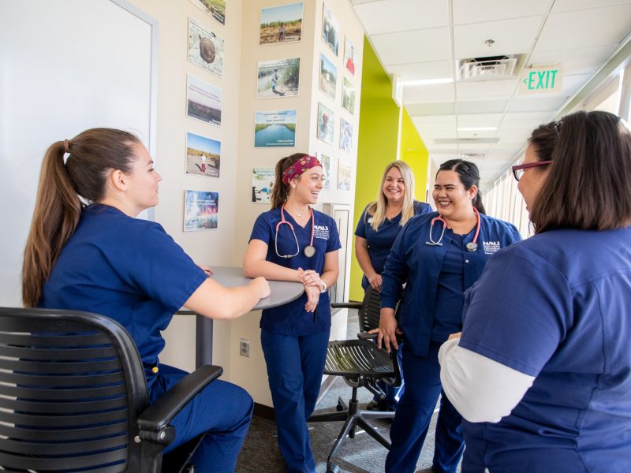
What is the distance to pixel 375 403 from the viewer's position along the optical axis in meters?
2.51

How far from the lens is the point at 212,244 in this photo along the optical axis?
2.15 metres

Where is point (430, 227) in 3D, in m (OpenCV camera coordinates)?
(0.52, -0.04, 1.63)

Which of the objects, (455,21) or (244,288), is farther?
(455,21)

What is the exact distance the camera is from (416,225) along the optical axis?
1703 mm

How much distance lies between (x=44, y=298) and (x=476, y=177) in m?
1.67

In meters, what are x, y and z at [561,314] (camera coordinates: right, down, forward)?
(0.46, 0.15, 0.68)

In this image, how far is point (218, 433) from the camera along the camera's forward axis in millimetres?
1073

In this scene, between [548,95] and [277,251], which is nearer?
[277,251]

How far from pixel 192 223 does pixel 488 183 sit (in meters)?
16.9

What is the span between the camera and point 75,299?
0.87 m

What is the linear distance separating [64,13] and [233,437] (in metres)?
1.53

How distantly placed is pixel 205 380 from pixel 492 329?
68cm

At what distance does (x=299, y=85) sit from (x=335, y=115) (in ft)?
1.64

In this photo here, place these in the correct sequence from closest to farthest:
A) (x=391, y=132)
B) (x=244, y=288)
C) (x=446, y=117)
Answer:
1. (x=244, y=288)
2. (x=391, y=132)
3. (x=446, y=117)

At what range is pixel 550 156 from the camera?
2.86 ft

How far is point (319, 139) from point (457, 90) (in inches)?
125

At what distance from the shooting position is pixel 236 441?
3.58 feet

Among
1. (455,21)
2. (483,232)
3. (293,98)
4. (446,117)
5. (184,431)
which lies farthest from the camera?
(446,117)

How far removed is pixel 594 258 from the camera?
70 cm

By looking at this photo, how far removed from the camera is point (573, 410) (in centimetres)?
72

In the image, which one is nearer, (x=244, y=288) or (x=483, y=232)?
(x=244, y=288)

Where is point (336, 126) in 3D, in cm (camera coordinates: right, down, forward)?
(15, -81, 268)
